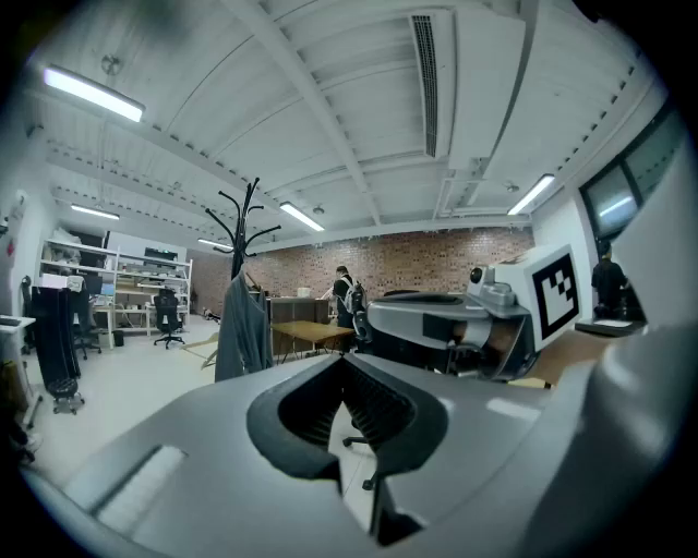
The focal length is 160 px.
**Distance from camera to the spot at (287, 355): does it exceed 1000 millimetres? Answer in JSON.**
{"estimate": true}

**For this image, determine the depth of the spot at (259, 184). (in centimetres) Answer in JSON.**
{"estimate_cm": 233.3}

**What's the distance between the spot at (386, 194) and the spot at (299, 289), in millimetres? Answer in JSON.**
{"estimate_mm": 2731}

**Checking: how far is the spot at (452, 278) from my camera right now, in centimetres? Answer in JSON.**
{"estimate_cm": 288.8}

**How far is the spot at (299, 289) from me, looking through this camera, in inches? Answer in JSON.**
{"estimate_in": 147.9}

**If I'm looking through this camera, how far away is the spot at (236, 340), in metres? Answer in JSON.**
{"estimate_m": 0.512}

